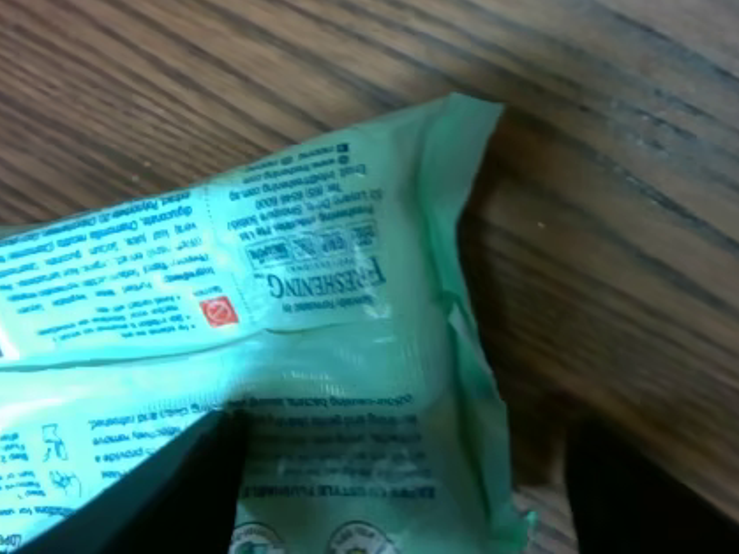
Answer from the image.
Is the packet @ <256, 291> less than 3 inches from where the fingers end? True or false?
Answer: true
